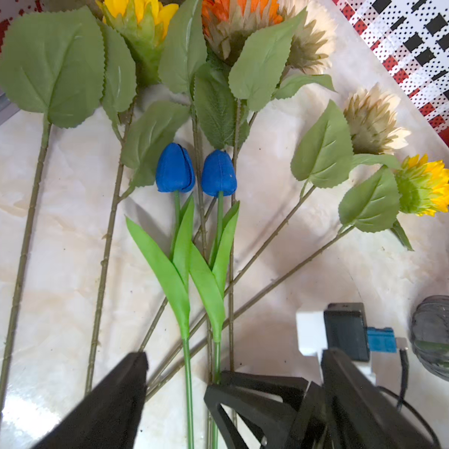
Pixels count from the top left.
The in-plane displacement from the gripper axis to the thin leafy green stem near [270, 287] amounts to 4.1 cm to the right and 9.8 cm down.
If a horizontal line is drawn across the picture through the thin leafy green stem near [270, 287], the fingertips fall below it.
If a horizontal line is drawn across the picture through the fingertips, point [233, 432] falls below it.
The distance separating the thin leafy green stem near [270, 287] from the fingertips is 18.8 cm.
